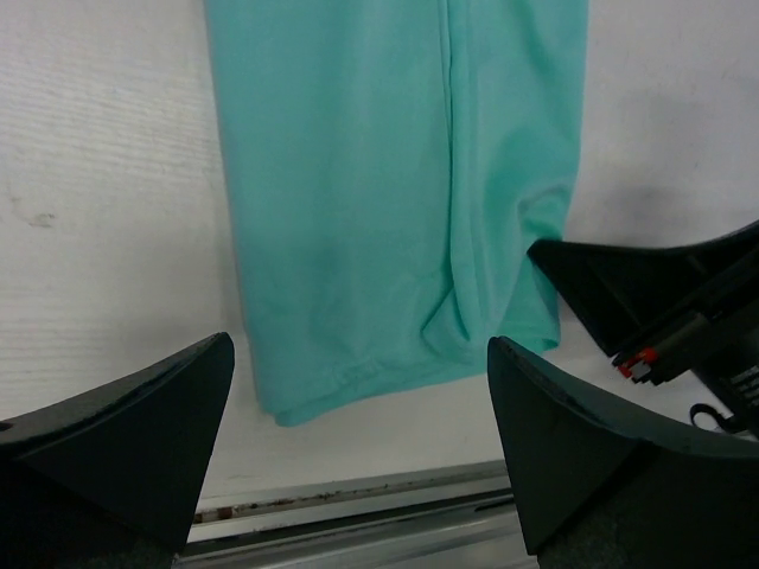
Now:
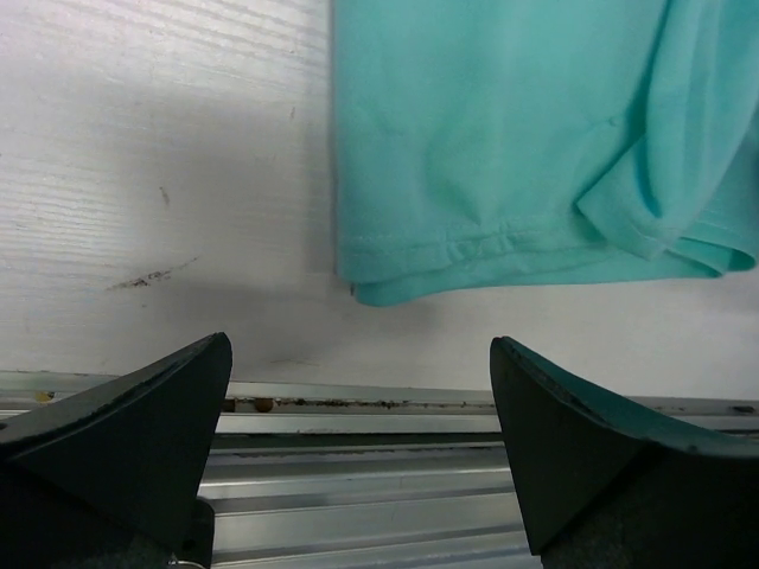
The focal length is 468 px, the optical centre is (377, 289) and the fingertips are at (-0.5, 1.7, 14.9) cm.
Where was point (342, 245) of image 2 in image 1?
[260, 390]
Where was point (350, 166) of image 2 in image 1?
[259, 338]
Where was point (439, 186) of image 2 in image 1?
[322, 338]
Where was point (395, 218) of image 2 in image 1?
[294, 366]
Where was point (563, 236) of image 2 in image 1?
[417, 354]
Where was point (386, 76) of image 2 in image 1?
[273, 279]
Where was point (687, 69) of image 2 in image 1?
[469, 245]
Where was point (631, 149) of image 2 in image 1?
[449, 294]
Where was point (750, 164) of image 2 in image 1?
[531, 284]
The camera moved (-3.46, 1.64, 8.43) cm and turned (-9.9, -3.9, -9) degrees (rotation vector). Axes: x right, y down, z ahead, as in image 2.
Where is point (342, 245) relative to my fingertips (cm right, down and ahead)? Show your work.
Same point in image 1: (260, 390)
Lens distortion: small
With the camera's turn undone = (260, 390) rotated by (9.9, 3.9, 9) degrees = (288, 291)
Parallax in x = 288 − 342 = -54 px
Pixels from centre = 288 − 377 = -89 px
Depth = (focal length × move right − pixels from centre × move ahead) ÷ parallax = (468 × (-3.46) − (-89) × 8.43) ÷ (-54) = (-1619.28 − (-750.27)) ÷ (-54) = -869.01 ÷ (-54) = 16.1 cm
Right of the camera = (x − centre x) × depth ÷ focal length = (342 − 377) × 16.1 ÷ 468 = -1.2 cm
Down from the camera = (y − centre y) × depth ÷ focal length = (245 − 289) × 16.1 ÷ 468 = -1.5 cm
From the fingertips = (right, down, depth) − fingertips = (-1.2, -1.5, 16.1) − (-0.5, 1.7, 14.9) = (-0.7, -3.2, 1.2) cm
Between the fingers? no
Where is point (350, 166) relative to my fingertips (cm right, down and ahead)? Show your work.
Same point in image 1: (259, 338)
Lens distortion: small
With the camera's turn undone = (259, 338) rotated by (9.9, 3.9, 9) degrees = (293, 241)
Parallax in y = 241 − 166 = 75 px
Pixels from centre = 241 − 289 = -48 px
Depth = (focal length × move down − pixels from centre × move ahead) ÷ parallax = (468 × 1.64 − (-48) × 8.43) ÷ 75 = (767.52 − (-404.64)) ÷ 75 = 1172.16 ÷ 75 = 15.6 cm
Right of the camera = (x − centre x) × depth ÷ focal length = (350 − 377) × 15.6 ÷ 468 = -0.9 cm
Down from the camera = (y − centre y) × depth ÷ focal length = (166 − 289) × 15.6 ÷ 468 = -4.1 cm
From the fingertips = (right, down, depth) − fingertips = (-0.9, -4.1, 15.6) − (-0.5, 1.7, 14.9) = (-0.4, -5.8, 0.7) cm
Between the fingers? no
